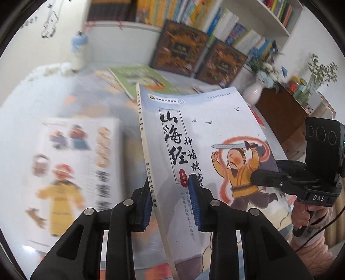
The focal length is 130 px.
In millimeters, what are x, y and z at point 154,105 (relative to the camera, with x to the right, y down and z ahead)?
(-21, -47, 157)

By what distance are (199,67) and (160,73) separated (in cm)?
19.6

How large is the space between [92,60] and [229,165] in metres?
0.626

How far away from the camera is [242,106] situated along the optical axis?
17.3 centimetres

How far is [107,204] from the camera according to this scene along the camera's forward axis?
5.56 inches

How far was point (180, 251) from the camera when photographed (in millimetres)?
89

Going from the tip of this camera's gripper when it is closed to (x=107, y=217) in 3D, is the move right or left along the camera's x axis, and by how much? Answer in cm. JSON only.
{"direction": "left", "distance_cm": 3.8}

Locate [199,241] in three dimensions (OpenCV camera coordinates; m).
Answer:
(0.026, 0.093, 0.098)

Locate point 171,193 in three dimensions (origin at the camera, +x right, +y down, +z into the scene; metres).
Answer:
(0.000, 0.045, 0.114)

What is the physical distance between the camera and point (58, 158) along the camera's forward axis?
0.142 meters

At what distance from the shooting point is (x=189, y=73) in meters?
0.554

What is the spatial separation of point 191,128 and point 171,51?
0.462m

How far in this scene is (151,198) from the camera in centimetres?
9.2

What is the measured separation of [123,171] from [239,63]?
0.676 m

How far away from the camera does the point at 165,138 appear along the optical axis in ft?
0.461

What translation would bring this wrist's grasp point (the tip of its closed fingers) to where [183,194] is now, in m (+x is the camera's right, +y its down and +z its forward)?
(0.012, 0.013, -0.011)

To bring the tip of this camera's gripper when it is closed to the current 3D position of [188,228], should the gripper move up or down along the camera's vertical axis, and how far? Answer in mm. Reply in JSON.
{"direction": "down", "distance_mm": 42}

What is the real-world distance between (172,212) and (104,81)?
0.395m

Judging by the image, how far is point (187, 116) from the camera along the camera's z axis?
0.172 meters

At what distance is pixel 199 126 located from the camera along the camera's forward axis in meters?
0.167

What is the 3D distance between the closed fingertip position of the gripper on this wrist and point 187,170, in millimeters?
19

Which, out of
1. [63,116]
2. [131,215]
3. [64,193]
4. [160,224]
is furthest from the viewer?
[63,116]

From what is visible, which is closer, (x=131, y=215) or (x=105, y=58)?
(x=131, y=215)

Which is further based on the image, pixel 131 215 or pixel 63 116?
pixel 63 116

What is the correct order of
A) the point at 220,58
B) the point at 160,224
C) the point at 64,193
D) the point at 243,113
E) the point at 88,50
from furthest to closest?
the point at 220,58
the point at 88,50
the point at 243,113
the point at 64,193
the point at 160,224

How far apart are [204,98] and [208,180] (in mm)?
125

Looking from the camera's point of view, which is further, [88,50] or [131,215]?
[88,50]
